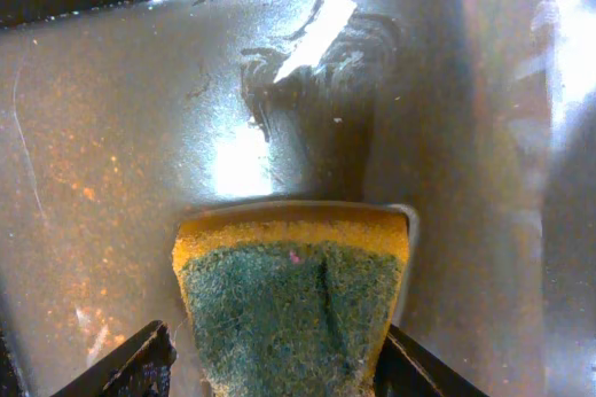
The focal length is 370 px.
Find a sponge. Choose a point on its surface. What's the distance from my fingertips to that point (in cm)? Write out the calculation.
Where the fingertips would meet: pixel (268, 341), depth ~ 9.5 cm
Sponge: pixel (289, 271), depth ~ 7.7 cm
Ahead = object depth - fingertip depth = 7.7 - 9.5 = -1.8 cm
Right of the fingertips ~ 0.4 cm
Down from the fingertips ~ -2.1 cm
Straight-line distance = sqrt(ahead**2 + right**2 + down**2) = sqrt((-1.8)**2 + 0.4**2 + (-2.1)**2) = 2.8 cm
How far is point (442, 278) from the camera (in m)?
0.096
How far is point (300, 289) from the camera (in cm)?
7.7
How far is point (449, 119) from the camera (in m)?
0.087
